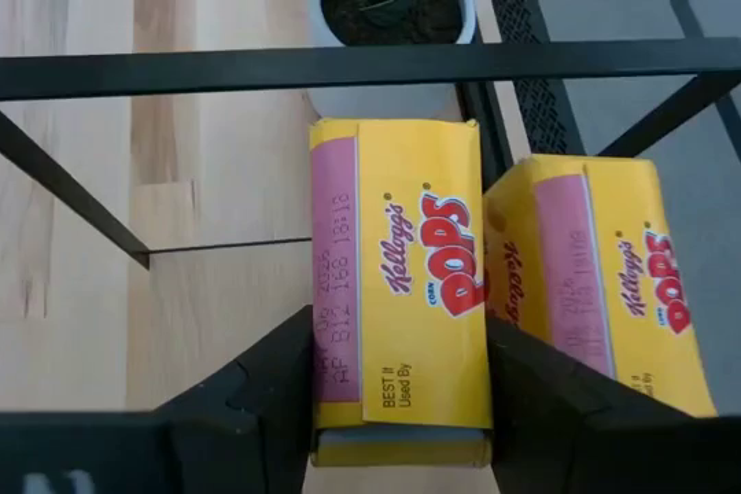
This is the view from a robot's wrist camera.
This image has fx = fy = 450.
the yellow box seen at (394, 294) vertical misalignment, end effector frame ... up 0.017 m
